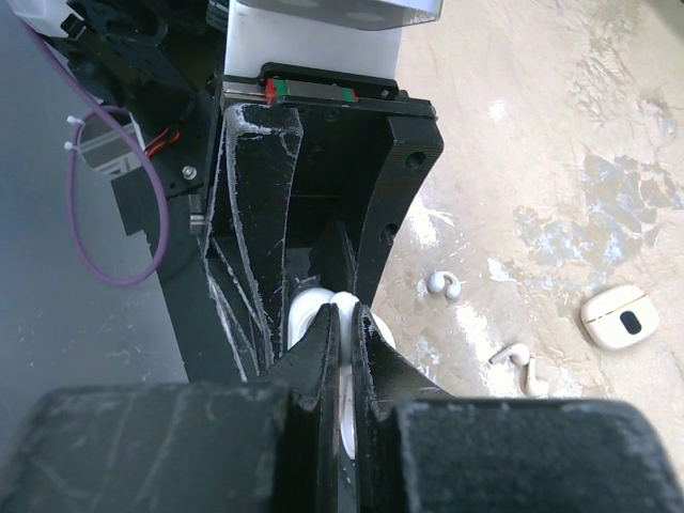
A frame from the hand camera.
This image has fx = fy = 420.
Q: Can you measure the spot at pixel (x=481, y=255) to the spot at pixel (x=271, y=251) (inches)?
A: 10.6 inches
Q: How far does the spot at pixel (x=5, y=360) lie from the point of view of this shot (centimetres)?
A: 39.6 centimetres
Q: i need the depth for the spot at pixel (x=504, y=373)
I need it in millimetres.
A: 351 millimetres
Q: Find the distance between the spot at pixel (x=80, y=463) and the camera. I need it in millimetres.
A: 30 millimetres
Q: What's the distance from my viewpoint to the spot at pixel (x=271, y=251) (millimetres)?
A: 149 millimetres
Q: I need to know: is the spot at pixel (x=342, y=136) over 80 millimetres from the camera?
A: yes
